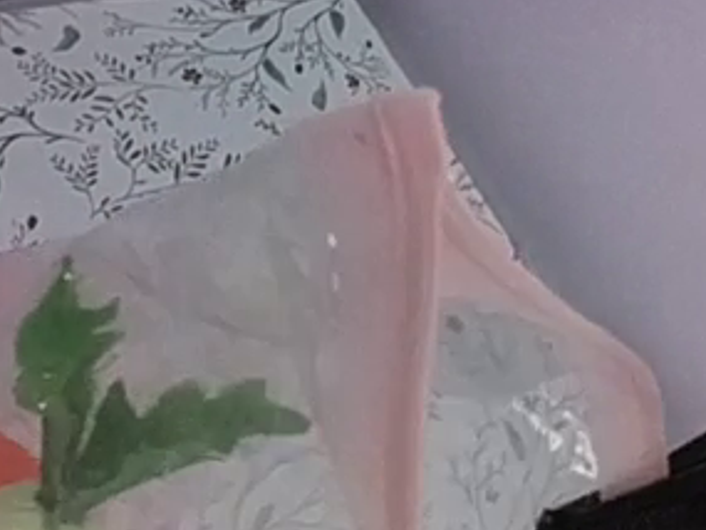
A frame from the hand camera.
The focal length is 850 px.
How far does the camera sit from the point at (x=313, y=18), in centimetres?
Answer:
66.8 cm.
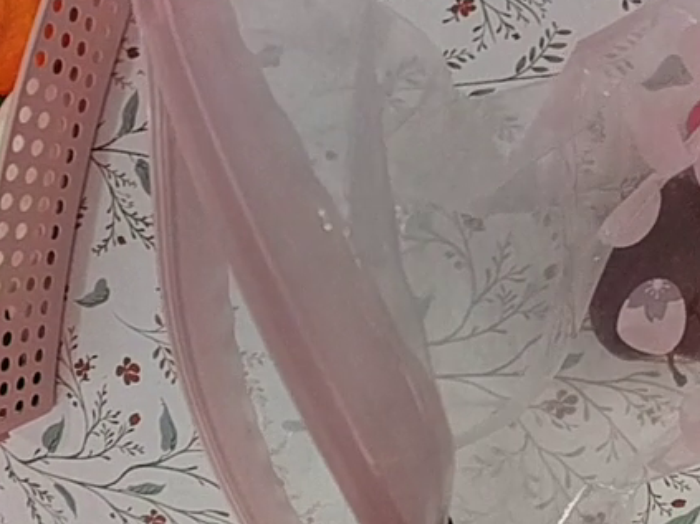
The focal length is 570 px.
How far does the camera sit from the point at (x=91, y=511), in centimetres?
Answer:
32.5 cm.
